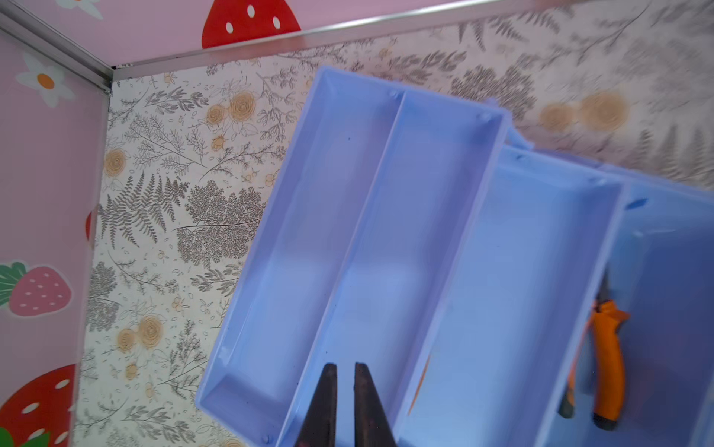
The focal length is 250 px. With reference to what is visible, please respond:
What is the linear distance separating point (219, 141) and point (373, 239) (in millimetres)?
282

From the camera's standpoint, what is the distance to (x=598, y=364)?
0.215 m

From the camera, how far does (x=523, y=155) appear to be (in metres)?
0.168

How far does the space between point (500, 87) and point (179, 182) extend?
1.355 ft

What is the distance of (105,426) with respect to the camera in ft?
1.088

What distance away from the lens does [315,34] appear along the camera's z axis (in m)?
0.334

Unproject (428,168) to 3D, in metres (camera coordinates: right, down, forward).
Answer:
(0.055, -0.041, 0.167)

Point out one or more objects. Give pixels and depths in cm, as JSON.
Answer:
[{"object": "tool kit", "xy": [386, 231], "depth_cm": 16.8}]

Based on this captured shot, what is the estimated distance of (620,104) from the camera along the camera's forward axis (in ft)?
0.801

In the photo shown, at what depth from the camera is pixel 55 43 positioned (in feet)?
1.166

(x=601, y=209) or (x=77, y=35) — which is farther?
(x=77, y=35)

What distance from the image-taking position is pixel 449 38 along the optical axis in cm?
28.6

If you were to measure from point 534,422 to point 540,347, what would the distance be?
0.139 feet

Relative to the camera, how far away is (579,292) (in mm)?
155

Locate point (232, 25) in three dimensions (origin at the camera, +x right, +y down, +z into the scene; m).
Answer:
(-0.156, -0.268, 0.342)

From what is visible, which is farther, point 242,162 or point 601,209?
point 242,162

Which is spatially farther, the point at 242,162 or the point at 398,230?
the point at 242,162

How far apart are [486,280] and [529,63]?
23.7 centimetres
